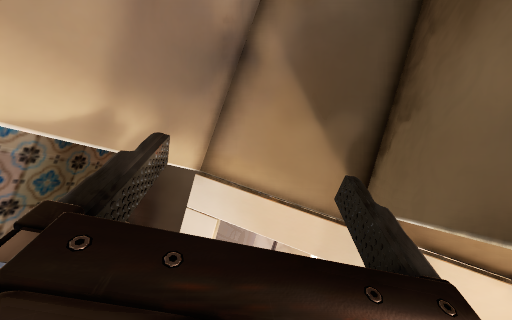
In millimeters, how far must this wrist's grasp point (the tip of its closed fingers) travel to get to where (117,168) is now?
79

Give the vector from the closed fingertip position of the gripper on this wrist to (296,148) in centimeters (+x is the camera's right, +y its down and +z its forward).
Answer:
(6.1, -2.3, 21.7)

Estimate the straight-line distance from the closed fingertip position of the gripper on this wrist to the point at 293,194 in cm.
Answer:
22.0

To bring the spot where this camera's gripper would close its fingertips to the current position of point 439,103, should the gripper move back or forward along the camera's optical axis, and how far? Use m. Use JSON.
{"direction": "forward", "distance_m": 0.050}

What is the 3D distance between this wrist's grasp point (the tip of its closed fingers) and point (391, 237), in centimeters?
8.0

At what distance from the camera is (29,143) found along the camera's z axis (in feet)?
3.133

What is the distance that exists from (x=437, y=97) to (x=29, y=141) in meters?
1.294

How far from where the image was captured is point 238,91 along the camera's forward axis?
0.400m

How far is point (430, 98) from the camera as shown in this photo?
22.4cm

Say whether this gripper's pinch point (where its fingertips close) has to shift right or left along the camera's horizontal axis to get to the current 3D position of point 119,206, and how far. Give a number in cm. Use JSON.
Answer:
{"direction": "left", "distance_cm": 5.4}

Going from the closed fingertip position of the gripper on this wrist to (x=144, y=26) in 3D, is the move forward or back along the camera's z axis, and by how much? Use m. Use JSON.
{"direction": "forward", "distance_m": 0.048}

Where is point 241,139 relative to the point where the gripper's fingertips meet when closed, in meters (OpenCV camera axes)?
(-0.024, -0.039, 0.235)

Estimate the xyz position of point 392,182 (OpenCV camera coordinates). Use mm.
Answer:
(144, 24, 253)

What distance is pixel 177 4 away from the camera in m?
0.230

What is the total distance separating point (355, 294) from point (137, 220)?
1688 mm

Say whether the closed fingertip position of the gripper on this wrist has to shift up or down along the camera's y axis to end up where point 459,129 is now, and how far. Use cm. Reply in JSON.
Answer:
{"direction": "up", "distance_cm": 2.6}

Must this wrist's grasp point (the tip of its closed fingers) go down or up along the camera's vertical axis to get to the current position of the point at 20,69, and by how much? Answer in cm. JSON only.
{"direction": "up", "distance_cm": 5.5}

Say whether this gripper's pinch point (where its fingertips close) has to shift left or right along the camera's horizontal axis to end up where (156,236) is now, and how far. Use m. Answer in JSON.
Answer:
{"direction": "left", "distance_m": 0.026}

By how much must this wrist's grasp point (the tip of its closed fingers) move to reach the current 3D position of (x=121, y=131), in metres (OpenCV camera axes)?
(-0.119, -0.031, 0.059)

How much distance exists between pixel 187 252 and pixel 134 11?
20.5cm
